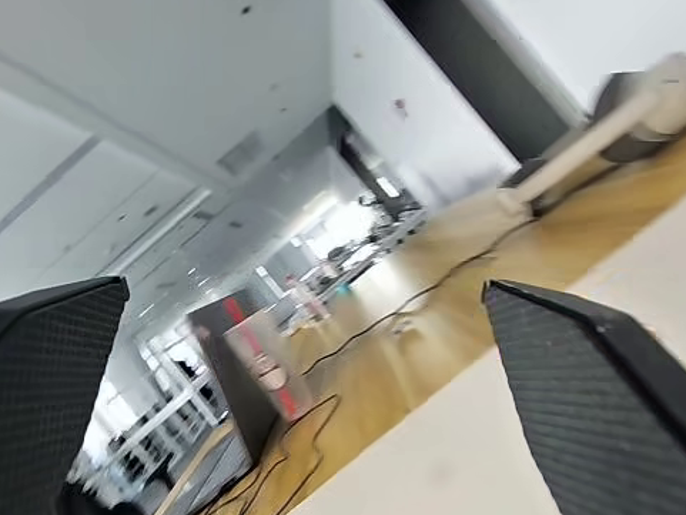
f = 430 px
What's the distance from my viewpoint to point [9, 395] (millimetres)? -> ~57 millimetres
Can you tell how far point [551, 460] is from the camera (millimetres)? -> ~77 millimetres
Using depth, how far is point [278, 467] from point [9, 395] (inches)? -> ~25.6 inches
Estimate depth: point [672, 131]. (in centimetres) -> ~59.4 centimetres
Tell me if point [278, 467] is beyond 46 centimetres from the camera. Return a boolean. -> true
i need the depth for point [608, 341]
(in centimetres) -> ~6.3 centimetres
